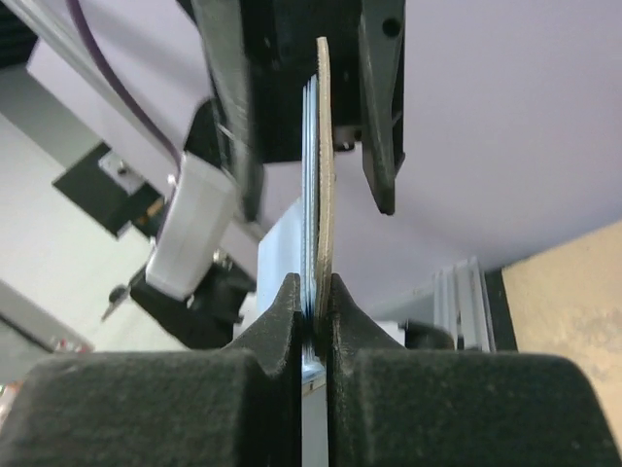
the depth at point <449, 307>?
The depth is 65.7 centimeters.

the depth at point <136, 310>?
The depth is 262.3 centimeters.

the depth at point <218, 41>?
The depth is 15.9 centimeters.

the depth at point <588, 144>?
The depth is 52.6 centimeters.

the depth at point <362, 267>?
The depth is 77.3 centimeters.

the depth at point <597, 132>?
The depth is 51.5 centimeters.

